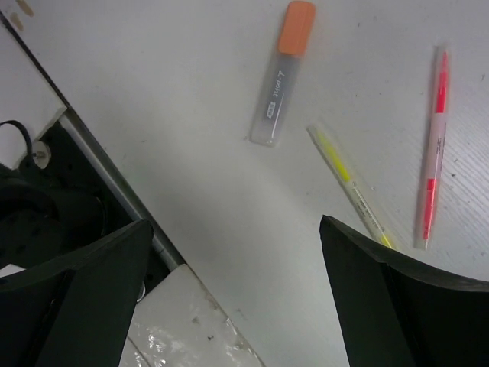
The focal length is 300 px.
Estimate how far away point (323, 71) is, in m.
0.25
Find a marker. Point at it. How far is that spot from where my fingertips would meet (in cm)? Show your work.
Where the fingertips would meet: at (235, 224), depth ≈ 14.9 cm
Marker: at (279, 89), depth ≈ 24.5 cm
Forward = object depth − fingertip depth = 24.5 − 14.9 = 9.6 cm
Right of the fingertips ≈ 3.2 cm
Down from the fingertips ≈ -9.7 cm
Total distance = √(forward² + right² + down²) = √(9.6² + 3.2² + (-9.7)²) = 14.0 cm
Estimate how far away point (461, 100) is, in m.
0.22
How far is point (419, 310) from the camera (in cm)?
6.5
